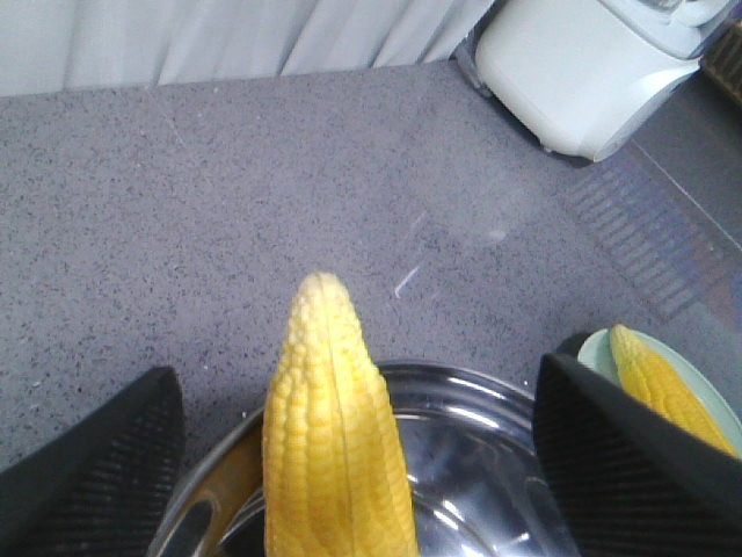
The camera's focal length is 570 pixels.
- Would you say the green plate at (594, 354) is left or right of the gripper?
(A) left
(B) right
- B
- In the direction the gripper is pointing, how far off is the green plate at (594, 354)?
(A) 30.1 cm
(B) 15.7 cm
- A
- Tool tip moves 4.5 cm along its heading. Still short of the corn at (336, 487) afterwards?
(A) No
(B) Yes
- A
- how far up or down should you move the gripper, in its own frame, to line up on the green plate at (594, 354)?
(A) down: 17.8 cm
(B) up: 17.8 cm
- A
